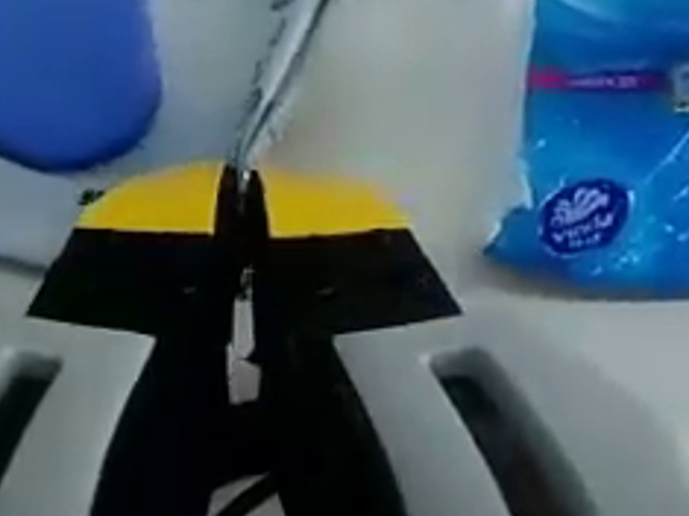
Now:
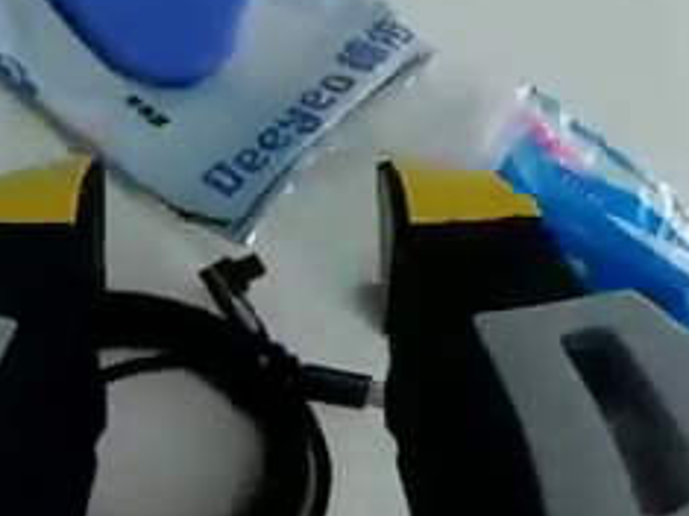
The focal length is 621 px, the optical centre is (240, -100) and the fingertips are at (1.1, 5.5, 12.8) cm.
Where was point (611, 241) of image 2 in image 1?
out of view
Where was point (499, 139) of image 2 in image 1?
out of view
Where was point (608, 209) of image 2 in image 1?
out of view
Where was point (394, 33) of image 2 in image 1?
out of view
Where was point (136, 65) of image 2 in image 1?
[69, 154]
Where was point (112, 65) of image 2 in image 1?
[46, 168]
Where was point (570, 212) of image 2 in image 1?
[661, 7]
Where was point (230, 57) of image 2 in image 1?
[161, 82]
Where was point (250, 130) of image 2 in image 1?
[223, 144]
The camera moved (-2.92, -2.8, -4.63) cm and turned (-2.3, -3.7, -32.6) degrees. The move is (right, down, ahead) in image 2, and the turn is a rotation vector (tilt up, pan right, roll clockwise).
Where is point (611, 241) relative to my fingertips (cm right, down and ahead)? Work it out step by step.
Same point in image 1: out of view, so can't triangulate
Depth ≈ 13.5 cm
Right of the camera ≈ 10.7 cm
Down from the camera ≈ 9.8 cm
From the fingertips = (right, down, depth) − fingertips = (10.7, 9.8, 13.5) − (1.1, 5.5, 12.8) = (9.6, 4.3, 0.7) cm
Between the fingers? no
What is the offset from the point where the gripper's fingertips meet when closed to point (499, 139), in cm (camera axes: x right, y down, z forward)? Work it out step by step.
Same point in image 1: out of view, so can't triangulate
Depth ≈ 19.9 cm
Right of the camera ≈ 9.4 cm
Down from the camera ≈ 8.7 cm
From the fingertips = (right, down, depth) − fingertips = (9.4, 8.7, 19.9) − (1.1, 5.5, 12.8) = (8.3, 3.2, 7.1) cm
Between the fingers? no
